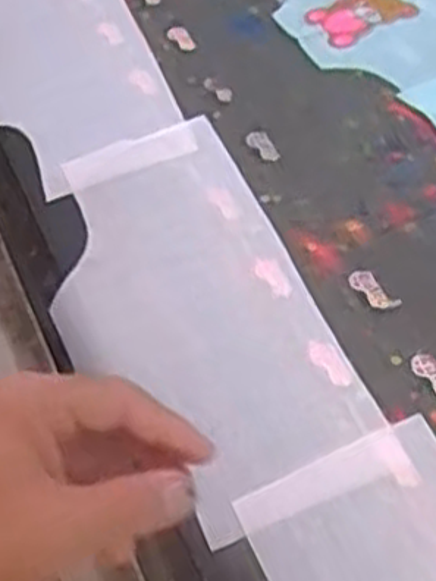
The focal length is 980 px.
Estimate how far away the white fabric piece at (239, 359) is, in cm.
64.6
